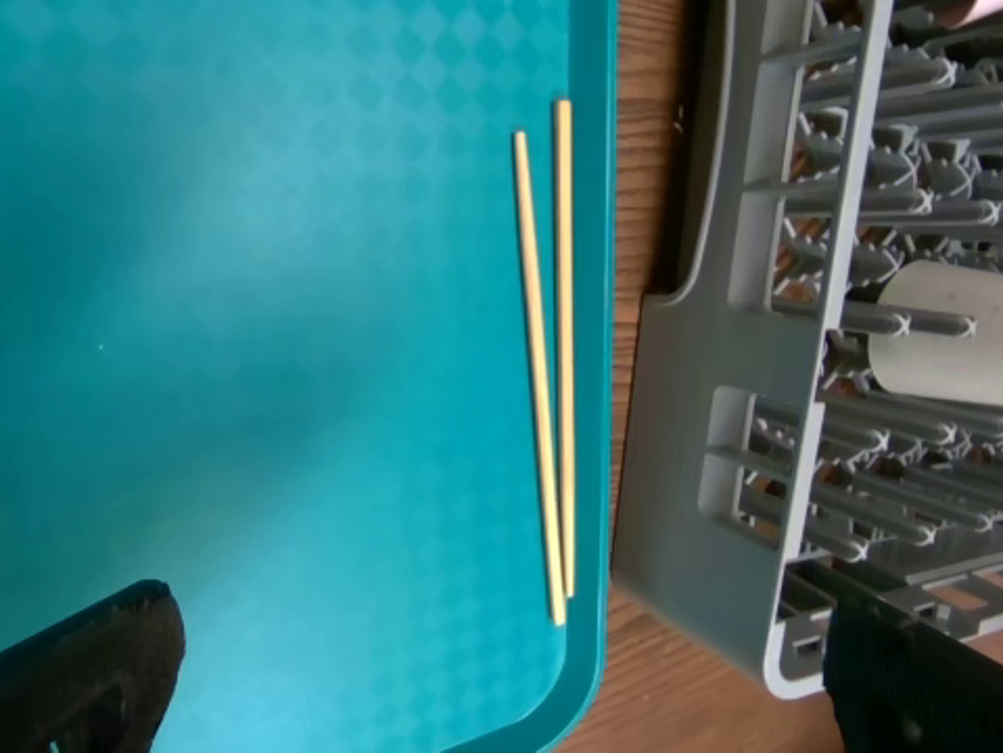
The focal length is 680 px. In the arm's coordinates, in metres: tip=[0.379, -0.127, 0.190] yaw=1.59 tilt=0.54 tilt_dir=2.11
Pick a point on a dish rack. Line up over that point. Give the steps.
Dish rack: pixel (895, 149)
Going straight down, the gripper lands at: (274, 375)
Gap right in the image ≈ 0.337 m
Gap up in the image ≈ 0.106 m
Image right, in the arm's axes = (cos(yaw), sin(yaw)) = (cos(1.59), sin(1.59)) = (-0.019, 1.000)
Image up, in the arm's axes = (-sin(yaw), cos(yaw)) = (-1.000, -0.019)
Move = gap right × image right + gap up × image up = 0.337 × (-0.019, 1.000) + 0.106 × (-1.000, -0.019) = (-0.112, 0.335) m
New position = tip + move = (0.379, -0.127) + (-0.112, 0.335) = (0.267, 0.208) m
Distance to move = √((-0.112)² + 0.335²) = 0.353 m
Lined up to begin with (within 0.02 m)? 0.353 ≥ 0.02, so no
